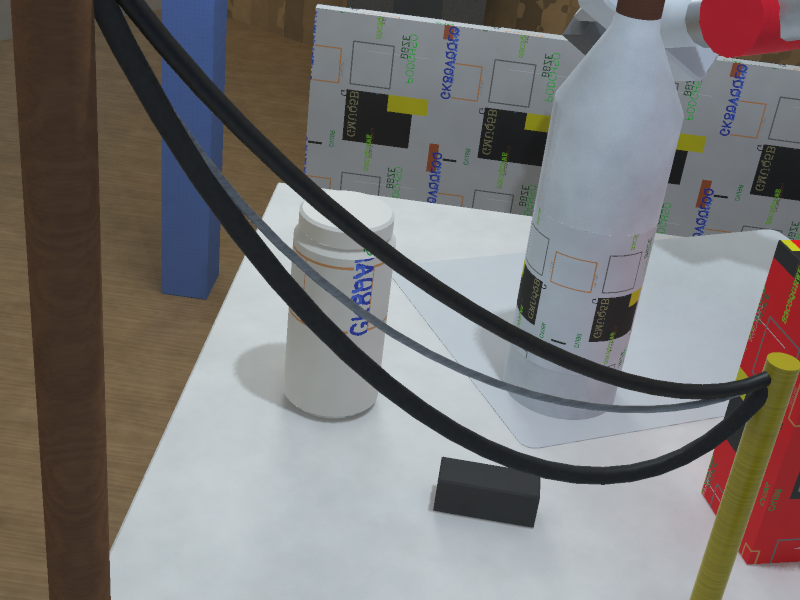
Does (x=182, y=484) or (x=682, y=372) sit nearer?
(x=182, y=484)

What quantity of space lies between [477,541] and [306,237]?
0.229m

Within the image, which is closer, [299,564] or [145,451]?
[299,564]

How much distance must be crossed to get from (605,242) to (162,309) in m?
1.762

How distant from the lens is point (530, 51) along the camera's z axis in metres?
1.346

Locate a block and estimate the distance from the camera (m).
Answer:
(487, 492), 0.717 m

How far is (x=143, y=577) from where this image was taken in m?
0.653

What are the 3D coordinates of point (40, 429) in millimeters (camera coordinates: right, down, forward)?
(-133, 48, 412)

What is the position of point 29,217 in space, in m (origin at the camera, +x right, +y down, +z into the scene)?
(-0.122, -0.027, 0.368)

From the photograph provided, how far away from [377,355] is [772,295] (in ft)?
0.890

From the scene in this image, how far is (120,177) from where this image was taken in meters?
2.954

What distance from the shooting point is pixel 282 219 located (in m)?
1.081

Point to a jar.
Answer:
[359,280]

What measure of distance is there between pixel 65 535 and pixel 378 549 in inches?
11.59

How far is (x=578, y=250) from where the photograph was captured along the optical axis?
770 millimetres

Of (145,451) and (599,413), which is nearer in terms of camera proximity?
(599,413)

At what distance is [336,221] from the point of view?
1.343 feet

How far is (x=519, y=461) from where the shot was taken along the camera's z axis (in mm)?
502

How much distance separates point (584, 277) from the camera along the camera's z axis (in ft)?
2.553
